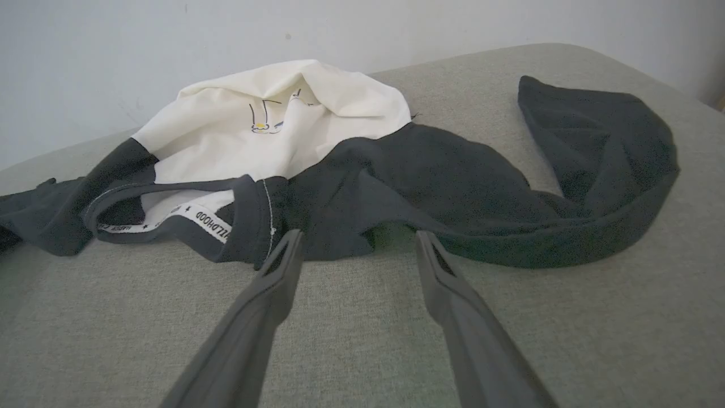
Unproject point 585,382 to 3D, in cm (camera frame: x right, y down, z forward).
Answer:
(9.8, 7.8, 11.6)

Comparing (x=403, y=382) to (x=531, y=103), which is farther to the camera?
(x=531, y=103)

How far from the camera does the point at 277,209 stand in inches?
6.67

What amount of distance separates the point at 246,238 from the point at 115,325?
0.360ft

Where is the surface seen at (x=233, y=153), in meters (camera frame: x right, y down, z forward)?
(-0.118, -0.045, 0.257)

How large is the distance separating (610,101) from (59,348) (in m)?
0.448

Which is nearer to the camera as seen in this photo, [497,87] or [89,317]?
[89,317]

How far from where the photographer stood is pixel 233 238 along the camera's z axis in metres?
0.153

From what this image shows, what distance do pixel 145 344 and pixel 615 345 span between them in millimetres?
248

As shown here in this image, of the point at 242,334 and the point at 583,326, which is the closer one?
the point at 242,334

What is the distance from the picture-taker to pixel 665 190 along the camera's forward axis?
0.483 ft

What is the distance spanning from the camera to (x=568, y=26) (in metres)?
0.487

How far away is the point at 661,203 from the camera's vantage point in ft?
0.477

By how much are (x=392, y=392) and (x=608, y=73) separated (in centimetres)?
38.1

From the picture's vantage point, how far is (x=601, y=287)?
0.139m

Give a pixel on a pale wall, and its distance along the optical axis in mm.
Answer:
(169, 34), 474 mm

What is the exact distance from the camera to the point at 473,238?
14.4 cm

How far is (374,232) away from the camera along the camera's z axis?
0.181 m
